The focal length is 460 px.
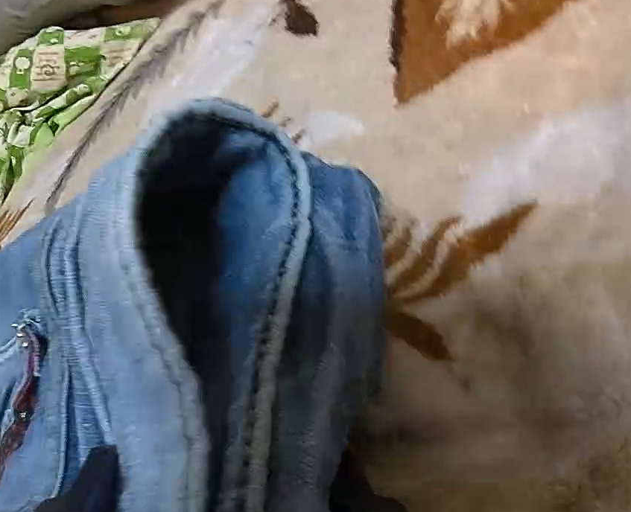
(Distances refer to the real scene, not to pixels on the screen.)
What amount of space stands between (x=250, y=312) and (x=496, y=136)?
10.0cm

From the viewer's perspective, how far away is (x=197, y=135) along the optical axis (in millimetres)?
114

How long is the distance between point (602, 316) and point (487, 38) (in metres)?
0.12

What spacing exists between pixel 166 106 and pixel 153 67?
0.07 metres

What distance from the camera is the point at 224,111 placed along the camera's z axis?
0.11 metres

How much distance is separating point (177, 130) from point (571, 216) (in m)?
0.11

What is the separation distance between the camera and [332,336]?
0.340 feet

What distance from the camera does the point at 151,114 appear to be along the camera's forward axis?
278 millimetres

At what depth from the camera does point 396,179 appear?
0.505 feet

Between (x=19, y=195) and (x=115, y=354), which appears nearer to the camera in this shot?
(x=115, y=354)

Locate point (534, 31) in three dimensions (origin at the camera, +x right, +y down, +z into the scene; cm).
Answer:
(9.0, -9.0, 15.1)

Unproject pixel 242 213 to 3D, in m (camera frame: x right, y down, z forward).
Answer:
(-0.018, -0.011, 0.117)

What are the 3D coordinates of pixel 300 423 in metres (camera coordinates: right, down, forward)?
(-0.002, 0.035, 0.093)

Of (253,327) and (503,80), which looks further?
(503,80)

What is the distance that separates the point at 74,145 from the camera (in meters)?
0.34

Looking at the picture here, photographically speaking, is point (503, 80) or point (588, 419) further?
point (503, 80)

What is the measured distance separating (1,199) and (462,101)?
1.416 feet

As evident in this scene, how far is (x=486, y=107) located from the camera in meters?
0.15

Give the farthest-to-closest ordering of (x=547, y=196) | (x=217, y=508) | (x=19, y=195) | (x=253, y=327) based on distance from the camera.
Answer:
(x=19, y=195) → (x=547, y=196) → (x=253, y=327) → (x=217, y=508)

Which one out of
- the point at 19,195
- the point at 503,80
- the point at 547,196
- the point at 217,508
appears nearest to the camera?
the point at 217,508

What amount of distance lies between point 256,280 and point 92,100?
0.35m

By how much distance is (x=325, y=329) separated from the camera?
103mm

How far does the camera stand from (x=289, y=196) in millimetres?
114
